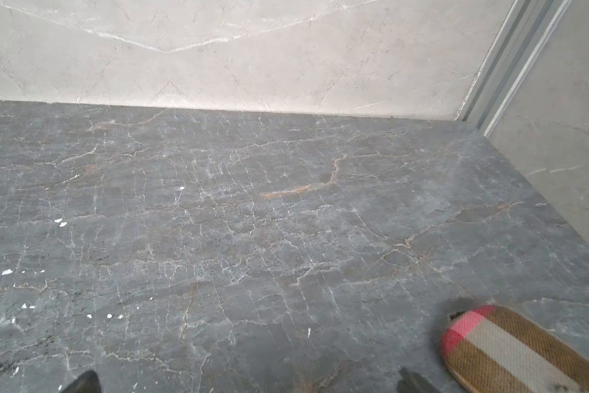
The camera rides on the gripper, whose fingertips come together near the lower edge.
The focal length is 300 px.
how far left right up down to get on the plaid pouch located at x=537, y=386 right by 145 mm and down by 56 mm
Approach-axis distance from fingertips to the plaid pouch located at x=537, y=386, please. 40 mm
